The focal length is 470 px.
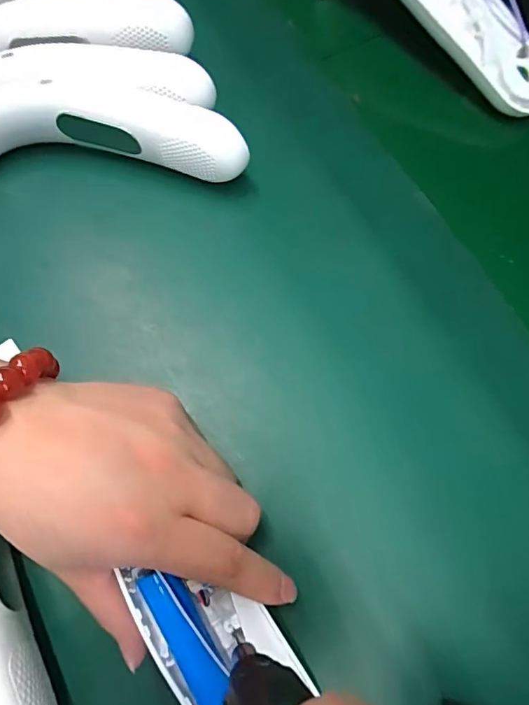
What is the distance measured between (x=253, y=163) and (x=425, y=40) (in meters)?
0.16

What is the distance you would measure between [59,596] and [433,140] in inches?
16.38

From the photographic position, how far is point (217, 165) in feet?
1.00

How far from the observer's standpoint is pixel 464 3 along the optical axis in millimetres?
356

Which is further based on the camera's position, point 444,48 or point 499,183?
point 499,183

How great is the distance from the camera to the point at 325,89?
366mm

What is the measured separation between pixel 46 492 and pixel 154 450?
0.04 meters

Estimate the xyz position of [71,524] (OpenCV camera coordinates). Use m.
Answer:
(-0.075, 0.067, 0.180)

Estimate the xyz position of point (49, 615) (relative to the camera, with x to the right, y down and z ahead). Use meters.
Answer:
(-0.117, 0.143, 0.250)

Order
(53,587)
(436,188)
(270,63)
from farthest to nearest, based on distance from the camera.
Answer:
(436,188) > (270,63) > (53,587)

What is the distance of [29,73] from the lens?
11.76 inches

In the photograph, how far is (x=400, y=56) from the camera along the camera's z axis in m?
0.37

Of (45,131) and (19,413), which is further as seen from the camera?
(45,131)

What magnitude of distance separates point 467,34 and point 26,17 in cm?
31.6

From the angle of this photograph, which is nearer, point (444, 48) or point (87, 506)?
point (87, 506)

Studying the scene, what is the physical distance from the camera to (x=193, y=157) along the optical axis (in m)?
0.30

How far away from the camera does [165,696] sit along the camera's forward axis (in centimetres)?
25.1

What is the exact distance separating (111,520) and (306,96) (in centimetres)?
32.6

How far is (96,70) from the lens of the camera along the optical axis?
0.30m

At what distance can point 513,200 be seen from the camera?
15.62 inches

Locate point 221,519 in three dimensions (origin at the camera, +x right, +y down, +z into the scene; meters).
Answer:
(-0.019, 0.073, 0.205)

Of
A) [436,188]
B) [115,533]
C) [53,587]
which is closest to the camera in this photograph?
[115,533]
